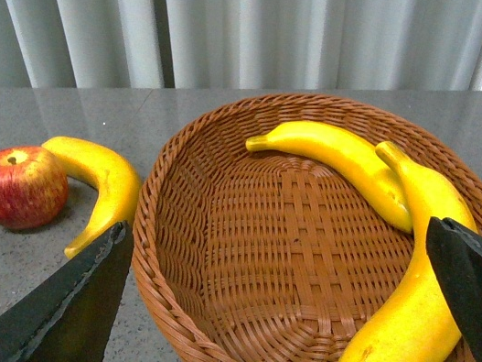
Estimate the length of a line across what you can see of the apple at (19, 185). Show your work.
Actual span: about 7.2 cm
Endpoints: (14, 148), (26, 228)
Span in the image = sqrt((26 - 14)^2 + (228 - 148)^2) = 81 px
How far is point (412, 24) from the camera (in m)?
0.588
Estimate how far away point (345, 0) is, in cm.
58.0
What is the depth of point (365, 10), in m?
0.588
